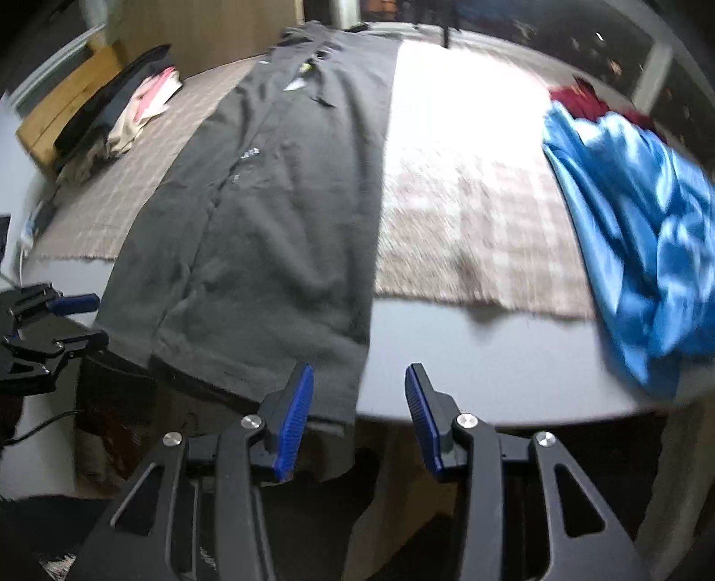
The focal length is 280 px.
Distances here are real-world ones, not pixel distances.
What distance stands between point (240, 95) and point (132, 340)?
332 mm

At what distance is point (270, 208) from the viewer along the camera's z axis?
19.5 cm

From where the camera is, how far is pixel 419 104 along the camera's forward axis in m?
0.241

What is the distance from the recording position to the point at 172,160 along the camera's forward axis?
9.15 inches

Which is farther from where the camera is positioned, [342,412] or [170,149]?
[170,149]

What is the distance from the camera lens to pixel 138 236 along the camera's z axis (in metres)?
0.191

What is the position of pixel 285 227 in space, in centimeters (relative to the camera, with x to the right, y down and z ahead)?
(-5.1, -5.1, 18.7)

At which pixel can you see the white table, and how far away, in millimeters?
[492, 358], 140 millimeters

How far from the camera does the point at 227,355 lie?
0.156 m

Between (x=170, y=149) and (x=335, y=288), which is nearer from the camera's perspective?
(x=335, y=288)

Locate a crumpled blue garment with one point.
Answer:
[639,233]

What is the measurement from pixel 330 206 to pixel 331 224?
1.7 cm

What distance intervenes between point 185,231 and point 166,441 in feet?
0.619

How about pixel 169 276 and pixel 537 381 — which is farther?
pixel 169 276

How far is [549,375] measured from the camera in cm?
13.2

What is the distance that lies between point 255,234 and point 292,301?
0.062 m

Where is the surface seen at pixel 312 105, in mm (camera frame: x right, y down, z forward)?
(-52, -221, 254)

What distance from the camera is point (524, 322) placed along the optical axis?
14.6cm

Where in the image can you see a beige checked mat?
(469,215)

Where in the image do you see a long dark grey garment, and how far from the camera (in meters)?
[268, 215], 0.192 meters

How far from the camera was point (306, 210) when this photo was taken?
19.3cm
